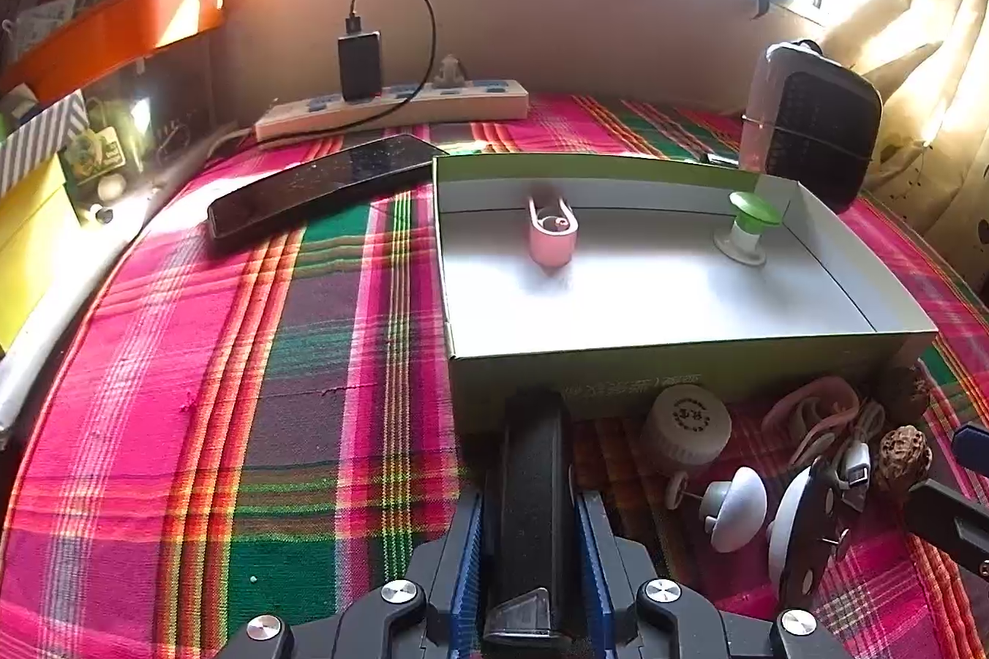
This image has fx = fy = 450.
1. Which of the pink clip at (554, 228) or the power strip could a straight wire from the camera reach using the shorter length?
the pink clip
2. Judging sizes from this photo as if everything were the same distance away, would you overestimate or underestimate the size of the pink clip relative to the power strip?
overestimate
